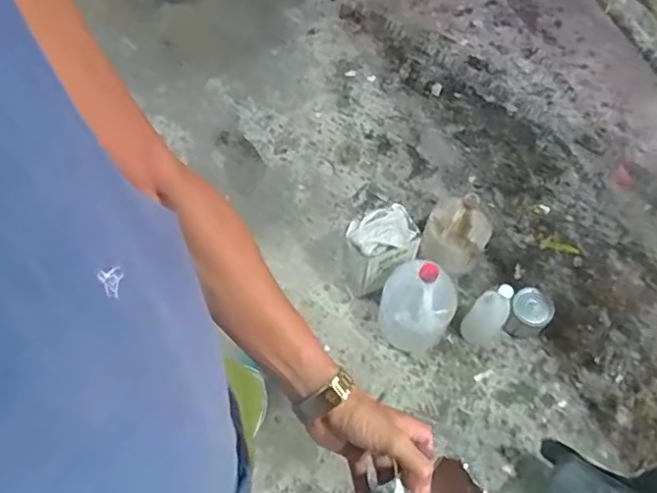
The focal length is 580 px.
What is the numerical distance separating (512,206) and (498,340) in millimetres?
407

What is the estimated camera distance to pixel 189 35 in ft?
6.21

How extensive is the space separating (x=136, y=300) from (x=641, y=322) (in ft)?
4.82

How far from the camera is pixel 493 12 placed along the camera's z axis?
1861 mm

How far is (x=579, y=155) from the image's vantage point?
1.70 meters

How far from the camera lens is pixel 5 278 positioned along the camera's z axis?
24.0 centimetres

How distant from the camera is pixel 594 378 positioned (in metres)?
1.42

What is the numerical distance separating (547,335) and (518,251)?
0.787ft

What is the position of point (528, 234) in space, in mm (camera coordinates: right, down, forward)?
(555, -34, 1597)

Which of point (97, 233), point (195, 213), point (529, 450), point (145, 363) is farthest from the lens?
point (529, 450)

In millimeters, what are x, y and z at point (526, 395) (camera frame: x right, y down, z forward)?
(485, 363, 1409)

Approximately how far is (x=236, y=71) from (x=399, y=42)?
1.713 ft

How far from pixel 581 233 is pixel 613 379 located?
0.40 meters

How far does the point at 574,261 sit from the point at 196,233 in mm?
1335

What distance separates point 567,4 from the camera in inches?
76.71

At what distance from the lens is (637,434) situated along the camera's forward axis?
135.5 centimetres

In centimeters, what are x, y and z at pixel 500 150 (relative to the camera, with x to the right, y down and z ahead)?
(51.5, -28.7, 172.9)

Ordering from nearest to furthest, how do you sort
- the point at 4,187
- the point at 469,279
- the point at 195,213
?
1. the point at 4,187
2. the point at 195,213
3. the point at 469,279

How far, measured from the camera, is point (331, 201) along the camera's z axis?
1643 millimetres

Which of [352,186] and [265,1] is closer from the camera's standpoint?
[352,186]

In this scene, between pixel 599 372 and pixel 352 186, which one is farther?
pixel 352 186

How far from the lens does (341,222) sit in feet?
5.29

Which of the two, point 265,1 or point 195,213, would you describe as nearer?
point 195,213
